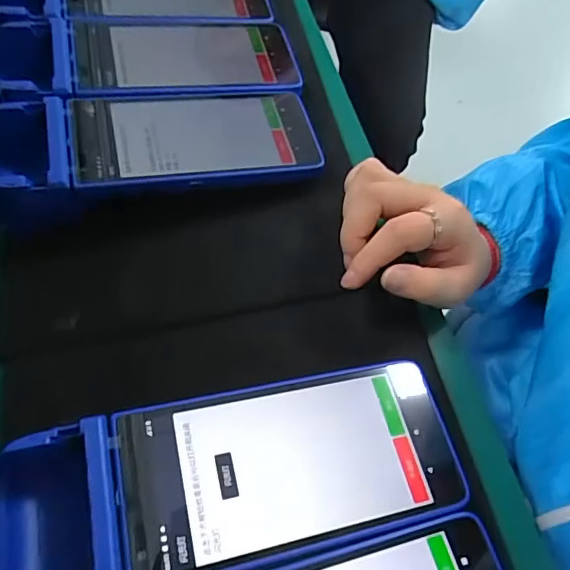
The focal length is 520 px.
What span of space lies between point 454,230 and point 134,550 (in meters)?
0.227

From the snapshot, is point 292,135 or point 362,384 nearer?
point 362,384

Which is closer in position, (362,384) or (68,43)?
(362,384)

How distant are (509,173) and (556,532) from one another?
0.718ft

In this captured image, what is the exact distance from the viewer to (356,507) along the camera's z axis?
236 millimetres

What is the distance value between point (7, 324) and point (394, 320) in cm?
23.3

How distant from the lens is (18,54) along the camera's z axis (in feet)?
1.260

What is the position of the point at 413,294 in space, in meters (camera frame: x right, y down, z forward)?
(0.070, 0.005, 0.280)

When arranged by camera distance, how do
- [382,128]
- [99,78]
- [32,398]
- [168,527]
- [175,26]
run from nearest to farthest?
[168,527]
[32,398]
[99,78]
[175,26]
[382,128]

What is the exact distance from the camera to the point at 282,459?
9.61 inches

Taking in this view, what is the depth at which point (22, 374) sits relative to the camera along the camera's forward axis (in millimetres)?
297

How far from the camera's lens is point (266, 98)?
38.0 centimetres

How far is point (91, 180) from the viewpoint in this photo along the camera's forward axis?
0.314 metres

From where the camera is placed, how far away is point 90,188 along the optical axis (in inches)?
12.34

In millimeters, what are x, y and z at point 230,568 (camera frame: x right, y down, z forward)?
(-23, 120, 213)

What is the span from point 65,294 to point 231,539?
17.5 cm

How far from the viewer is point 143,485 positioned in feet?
0.744

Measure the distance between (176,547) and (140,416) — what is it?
6.1cm

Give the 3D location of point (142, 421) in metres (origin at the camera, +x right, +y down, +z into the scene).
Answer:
(-0.067, 0.064, 0.241)

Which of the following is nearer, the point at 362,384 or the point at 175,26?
the point at 362,384

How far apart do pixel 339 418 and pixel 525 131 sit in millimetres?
2747

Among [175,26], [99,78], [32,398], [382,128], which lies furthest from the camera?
[382,128]

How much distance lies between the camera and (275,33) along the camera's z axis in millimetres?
422
